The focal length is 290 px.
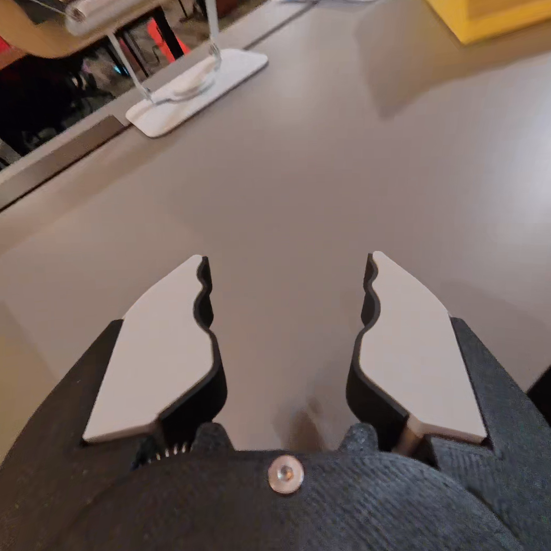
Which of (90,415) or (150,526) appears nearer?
(150,526)

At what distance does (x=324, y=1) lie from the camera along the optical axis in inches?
20.70

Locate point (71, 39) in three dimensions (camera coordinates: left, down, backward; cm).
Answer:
(21.8, -25.5, -33.0)

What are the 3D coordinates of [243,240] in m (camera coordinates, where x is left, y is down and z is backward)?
(0.026, -0.030, -0.254)

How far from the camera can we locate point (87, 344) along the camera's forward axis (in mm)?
247

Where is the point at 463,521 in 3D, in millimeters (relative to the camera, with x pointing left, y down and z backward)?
(-29, 38, -43)

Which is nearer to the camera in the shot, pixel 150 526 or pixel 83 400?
pixel 150 526

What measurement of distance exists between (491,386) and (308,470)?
48mm

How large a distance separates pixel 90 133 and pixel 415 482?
66.3cm

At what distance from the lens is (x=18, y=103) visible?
5.449 ft

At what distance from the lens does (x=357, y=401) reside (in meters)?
0.073

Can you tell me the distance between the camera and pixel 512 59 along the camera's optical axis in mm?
266

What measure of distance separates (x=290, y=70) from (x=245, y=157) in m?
0.190

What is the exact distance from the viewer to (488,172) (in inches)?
8.09

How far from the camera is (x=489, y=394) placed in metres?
0.064

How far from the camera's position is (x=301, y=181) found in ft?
0.891

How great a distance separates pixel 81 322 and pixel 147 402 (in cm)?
24.1

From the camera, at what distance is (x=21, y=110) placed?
1.695m

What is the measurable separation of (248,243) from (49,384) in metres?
0.189

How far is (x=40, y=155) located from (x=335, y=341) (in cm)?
65.2
